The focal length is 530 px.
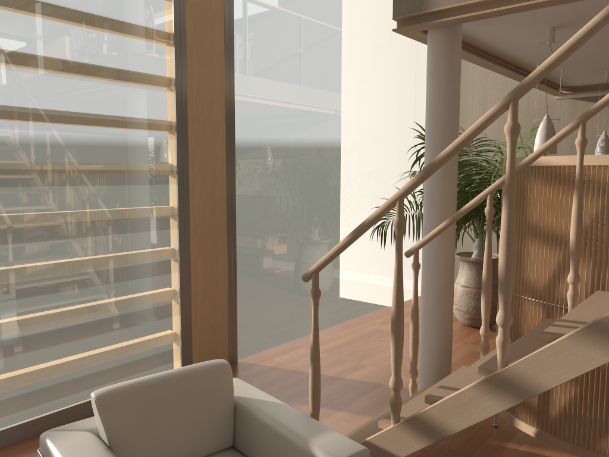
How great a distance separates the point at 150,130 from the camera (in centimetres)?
359

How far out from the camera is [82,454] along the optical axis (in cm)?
183

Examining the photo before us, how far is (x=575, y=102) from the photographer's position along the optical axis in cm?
569

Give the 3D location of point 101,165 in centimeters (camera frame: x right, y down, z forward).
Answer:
(-128, -40, 334)

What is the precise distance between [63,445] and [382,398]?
7.50 ft

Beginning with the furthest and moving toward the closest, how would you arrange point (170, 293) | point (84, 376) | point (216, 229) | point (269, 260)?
point (269, 260)
point (216, 229)
point (170, 293)
point (84, 376)

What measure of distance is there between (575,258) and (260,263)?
2615mm

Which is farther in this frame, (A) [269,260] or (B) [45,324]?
(A) [269,260]

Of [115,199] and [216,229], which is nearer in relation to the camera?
[115,199]

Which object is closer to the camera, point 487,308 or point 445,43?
point 487,308

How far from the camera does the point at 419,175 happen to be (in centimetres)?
196

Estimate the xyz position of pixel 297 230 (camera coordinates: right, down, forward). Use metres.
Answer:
(-0.07, 0.02, 4.85)

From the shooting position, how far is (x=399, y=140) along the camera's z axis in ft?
20.1

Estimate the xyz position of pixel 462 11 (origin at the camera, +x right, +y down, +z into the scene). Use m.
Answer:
(0.88, -1.21, 2.93)

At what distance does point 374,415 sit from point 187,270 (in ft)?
5.48

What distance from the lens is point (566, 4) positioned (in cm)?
291

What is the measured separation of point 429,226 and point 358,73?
2.70 metres

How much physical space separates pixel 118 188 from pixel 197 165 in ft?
2.20

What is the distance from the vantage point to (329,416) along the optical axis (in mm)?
3378

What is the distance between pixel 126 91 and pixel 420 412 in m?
2.66

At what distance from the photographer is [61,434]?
6.45 feet

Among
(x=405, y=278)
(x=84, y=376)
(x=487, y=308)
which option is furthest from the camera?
(x=405, y=278)

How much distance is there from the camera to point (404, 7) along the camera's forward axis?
10.2 feet
